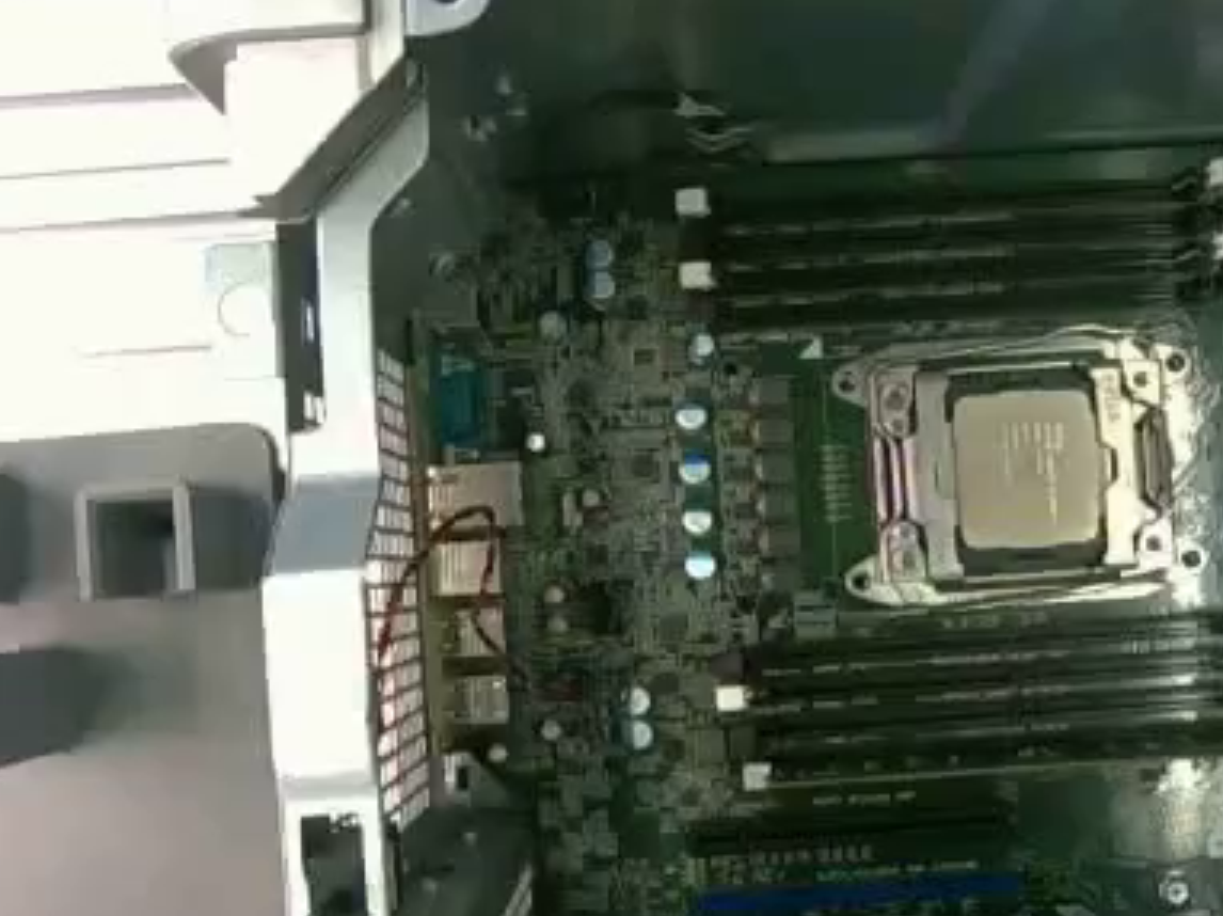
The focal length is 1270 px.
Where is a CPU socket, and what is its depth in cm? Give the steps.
Position in the image: (1026, 459)
Edges: (874, 477), (1187, 459)
Span in pixels = √((1187 − 874)² + (477 − 459)²) = 314 px
Physical span ≈ 9.0 cm
Depth = focal length × physical span / span in pixels = 1270 × 9.0 / 314 = 36.4 cm
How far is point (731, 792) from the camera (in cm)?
35.5
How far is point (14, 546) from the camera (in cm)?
36.3
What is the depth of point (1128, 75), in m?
0.315
